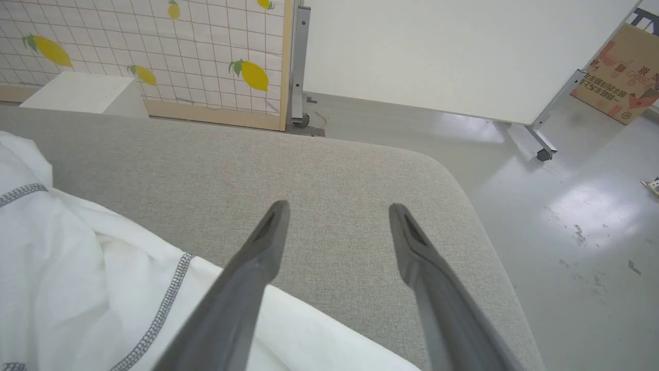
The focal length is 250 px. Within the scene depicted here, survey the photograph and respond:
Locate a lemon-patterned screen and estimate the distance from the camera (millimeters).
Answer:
[154, 51], 714 millimeters

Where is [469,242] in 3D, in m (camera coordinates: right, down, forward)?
(0.183, 0.077, 0.325)

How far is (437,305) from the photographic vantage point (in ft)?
0.21

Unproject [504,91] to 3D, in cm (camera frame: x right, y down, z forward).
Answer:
(73.5, -38.2, 103.9)

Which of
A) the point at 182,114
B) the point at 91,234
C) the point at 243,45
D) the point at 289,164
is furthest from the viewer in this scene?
the point at 182,114

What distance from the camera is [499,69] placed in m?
0.96

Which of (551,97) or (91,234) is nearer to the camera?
(91,234)

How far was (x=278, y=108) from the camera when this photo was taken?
0.87m

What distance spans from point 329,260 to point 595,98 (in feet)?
7.79

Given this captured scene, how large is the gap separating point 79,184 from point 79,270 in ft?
0.37

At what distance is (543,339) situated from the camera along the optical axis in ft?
2.04

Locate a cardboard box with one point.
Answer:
(618, 72)

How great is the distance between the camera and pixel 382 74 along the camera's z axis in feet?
3.18

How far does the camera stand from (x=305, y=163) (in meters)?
0.35

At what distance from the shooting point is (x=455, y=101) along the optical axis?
42.07 inches

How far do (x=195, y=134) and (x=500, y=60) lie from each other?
1.10 metres

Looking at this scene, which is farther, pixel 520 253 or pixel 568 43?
pixel 568 43

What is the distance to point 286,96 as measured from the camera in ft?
2.76

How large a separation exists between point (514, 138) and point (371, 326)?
138.5cm
